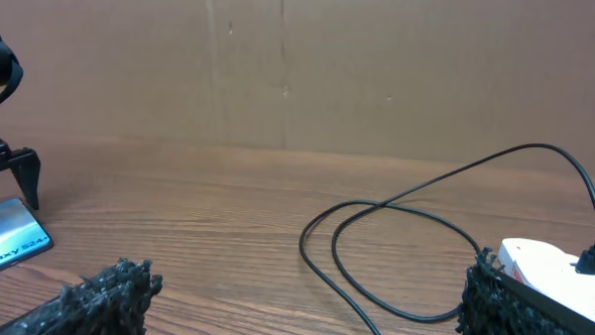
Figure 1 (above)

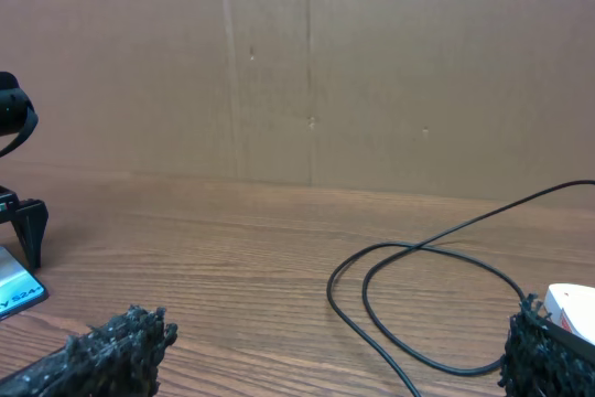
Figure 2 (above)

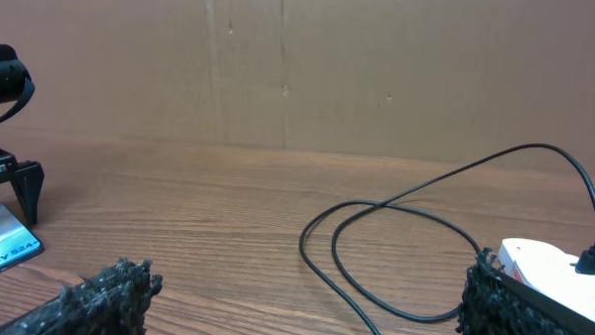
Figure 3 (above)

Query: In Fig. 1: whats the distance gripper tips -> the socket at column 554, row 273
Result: 281 mm.
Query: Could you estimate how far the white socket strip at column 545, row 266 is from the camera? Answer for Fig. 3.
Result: 282 mm.
